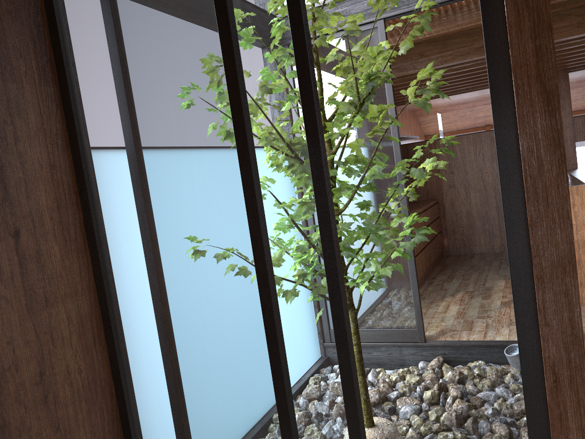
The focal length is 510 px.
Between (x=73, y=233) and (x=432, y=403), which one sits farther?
(x=432, y=403)

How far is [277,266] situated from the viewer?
1.71 meters

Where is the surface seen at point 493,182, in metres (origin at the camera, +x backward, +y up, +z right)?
(-6.40, 0.51, 2.44)

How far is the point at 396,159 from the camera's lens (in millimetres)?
3516

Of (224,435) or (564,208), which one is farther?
(224,435)

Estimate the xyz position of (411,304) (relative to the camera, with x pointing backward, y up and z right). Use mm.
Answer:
(-3633, -588, 791)

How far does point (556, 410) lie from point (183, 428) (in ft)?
4.25

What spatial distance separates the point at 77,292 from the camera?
6.22 ft

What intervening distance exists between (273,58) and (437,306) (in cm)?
339

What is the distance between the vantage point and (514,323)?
3759mm

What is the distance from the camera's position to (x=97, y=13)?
1.81 m

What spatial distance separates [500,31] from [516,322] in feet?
2.56

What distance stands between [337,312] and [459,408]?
1.55m

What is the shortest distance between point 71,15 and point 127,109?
1.38 ft

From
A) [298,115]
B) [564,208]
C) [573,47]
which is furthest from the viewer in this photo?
[573,47]

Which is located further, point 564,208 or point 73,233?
point 73,233

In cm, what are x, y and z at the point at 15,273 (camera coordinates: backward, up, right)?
(-168, -17, -95)

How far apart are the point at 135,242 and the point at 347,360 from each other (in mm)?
886

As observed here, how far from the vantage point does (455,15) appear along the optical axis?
4.07m

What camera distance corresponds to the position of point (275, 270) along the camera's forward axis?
1.72 meters

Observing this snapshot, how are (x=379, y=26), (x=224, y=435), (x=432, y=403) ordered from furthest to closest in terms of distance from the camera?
(x=379, y=26) → (x=432, y=403) → (x=224, y=435)

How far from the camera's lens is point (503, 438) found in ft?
8.10

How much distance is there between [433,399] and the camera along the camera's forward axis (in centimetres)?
303
